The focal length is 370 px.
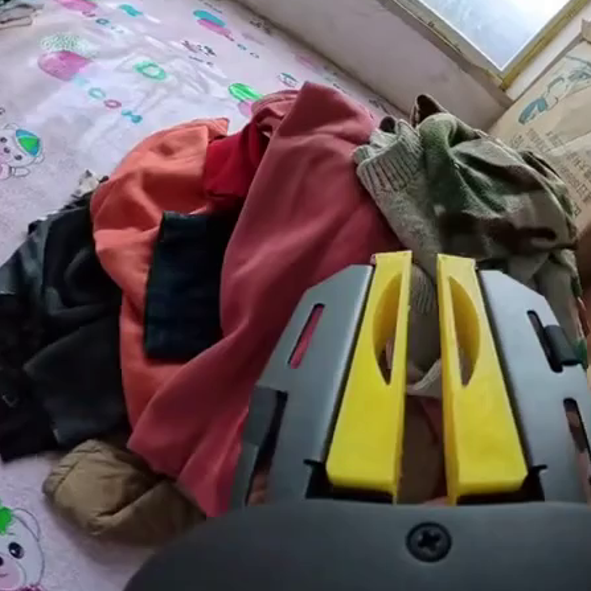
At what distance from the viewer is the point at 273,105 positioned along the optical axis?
0.508 meters

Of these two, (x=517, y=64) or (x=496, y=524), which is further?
(x=517, y=64)

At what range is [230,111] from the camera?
109.2cm

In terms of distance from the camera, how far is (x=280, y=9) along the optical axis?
1.879 m

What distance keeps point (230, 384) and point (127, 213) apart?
0.328m

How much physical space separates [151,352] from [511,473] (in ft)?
1.436

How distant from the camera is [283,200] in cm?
42.3

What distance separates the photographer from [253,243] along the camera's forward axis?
42.3cm

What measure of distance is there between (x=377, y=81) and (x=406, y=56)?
0.814ft

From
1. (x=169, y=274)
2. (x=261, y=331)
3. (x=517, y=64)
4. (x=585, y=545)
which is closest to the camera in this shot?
(x=585, y=545)

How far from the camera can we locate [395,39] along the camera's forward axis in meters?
1.877

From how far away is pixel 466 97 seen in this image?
2.017 metres

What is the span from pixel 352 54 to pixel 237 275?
86.12 inches

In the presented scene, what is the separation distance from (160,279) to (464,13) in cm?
254.4

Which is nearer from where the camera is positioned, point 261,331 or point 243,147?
point 261,331

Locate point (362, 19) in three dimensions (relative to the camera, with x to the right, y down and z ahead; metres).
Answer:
(0.295, -1.648, 1.837)

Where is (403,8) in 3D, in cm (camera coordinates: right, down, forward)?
(52.8, -171.0, 174.2)

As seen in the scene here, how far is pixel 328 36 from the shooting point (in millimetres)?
1948

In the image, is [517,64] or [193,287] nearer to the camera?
[193,287]

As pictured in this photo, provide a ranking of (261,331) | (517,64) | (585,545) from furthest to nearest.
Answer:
(517,64) > (261,331) > (585,545)

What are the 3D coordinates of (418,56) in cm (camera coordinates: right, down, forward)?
(68.0, -149.2, 192.1)

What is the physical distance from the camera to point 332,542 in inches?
1.98

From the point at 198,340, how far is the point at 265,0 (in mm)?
2268
